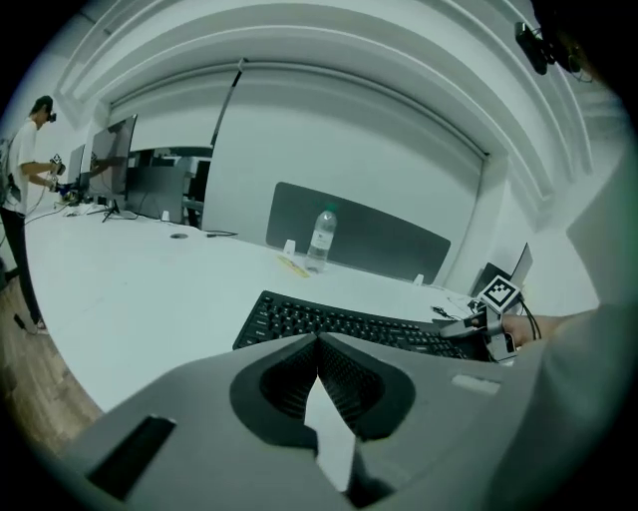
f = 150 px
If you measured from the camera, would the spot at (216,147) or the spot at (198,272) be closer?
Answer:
the spot at (198,272)
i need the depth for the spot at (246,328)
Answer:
approx. 20.0 cm
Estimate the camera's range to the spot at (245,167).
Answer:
approx. 70.9 cm
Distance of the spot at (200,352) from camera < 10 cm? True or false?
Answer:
false
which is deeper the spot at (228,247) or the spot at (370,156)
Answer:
the spot at (370,156)
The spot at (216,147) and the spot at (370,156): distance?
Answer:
approx. 87.6 cm
